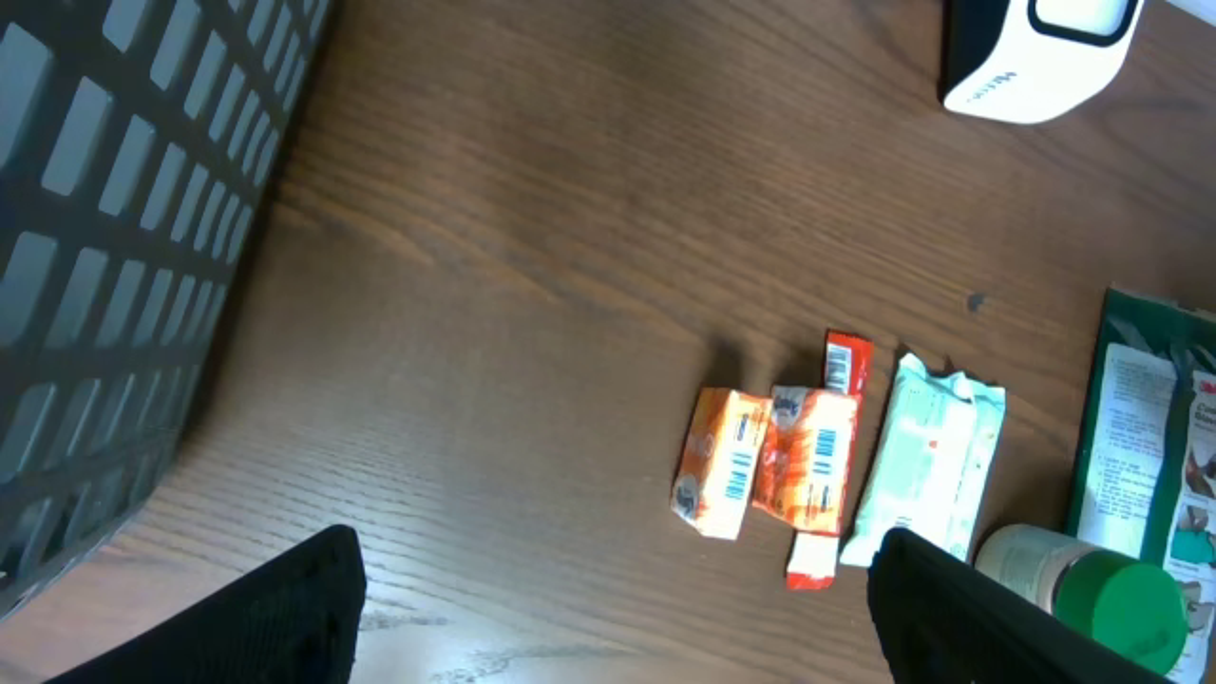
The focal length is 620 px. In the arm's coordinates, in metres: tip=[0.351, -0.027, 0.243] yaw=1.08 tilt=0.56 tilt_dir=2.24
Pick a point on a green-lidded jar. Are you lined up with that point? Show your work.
Green-lidded jar: at (1108, 595)
Going straight down, the gripper lands at: (498, 426)
Error right in the picture ≈ 0.317 m
Error up in the picture ≈ -0.088 m
Picture right, in the arm's axes = (cos(yaw), sin(yaw)) = (cos(1.08), sin(1.08)) = (0.471, 0.882)
Picture up, in the arm's axes = (-sin(yaw), cos(yaw)) = (-0.882, 0.471)
Move = error right * picture right + error up * picture up = 0.317 * (0.471, 0.882) + (-0.088) * (-0.882, 0.471) = (0.227, 0.238) m
New position = tip + move = (0.351, -0.027) + (0.227, 0.238) = (0.578, 0.211) m
Distance to move = sqrt(0.227^2 + 0.238^2) = 0.329 m
Lined up (within 0.02 m)? 0.329 >= 0.02, so no
